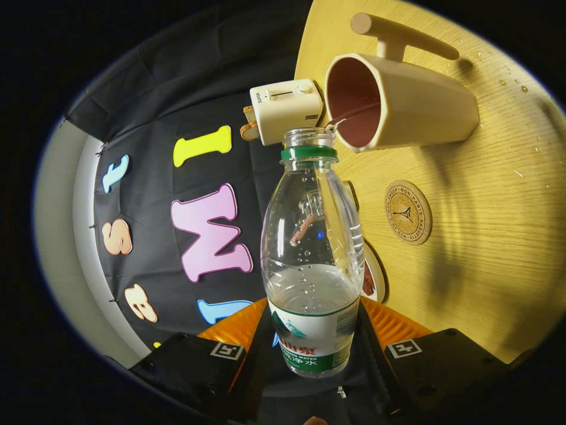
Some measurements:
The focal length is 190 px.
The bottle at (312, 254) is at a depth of 9.0 centimeters.
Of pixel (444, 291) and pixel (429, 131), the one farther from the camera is pixel (444, 291).
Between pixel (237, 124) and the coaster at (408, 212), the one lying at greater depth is pixel (237, 124).
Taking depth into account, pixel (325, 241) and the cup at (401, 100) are 9.4 centimeters apart.
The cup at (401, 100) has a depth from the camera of 7.0 centimeters.
